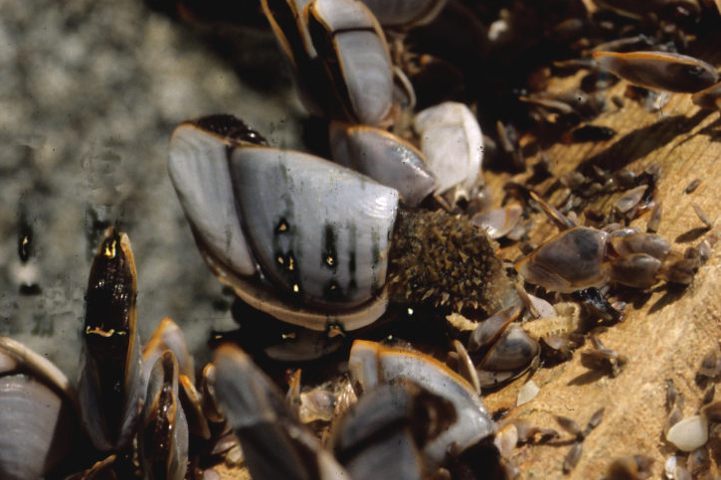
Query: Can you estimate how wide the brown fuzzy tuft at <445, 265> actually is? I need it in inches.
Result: 0.7in.
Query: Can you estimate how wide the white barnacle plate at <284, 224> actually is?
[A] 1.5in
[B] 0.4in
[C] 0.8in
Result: [C]
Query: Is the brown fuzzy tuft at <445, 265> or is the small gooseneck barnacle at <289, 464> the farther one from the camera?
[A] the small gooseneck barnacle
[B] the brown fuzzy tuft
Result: [B]
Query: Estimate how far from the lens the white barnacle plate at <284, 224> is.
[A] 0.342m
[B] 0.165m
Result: [B]
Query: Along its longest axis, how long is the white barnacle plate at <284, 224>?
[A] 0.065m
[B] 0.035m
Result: [B]
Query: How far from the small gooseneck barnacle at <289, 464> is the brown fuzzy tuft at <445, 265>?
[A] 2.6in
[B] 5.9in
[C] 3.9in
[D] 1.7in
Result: [D]
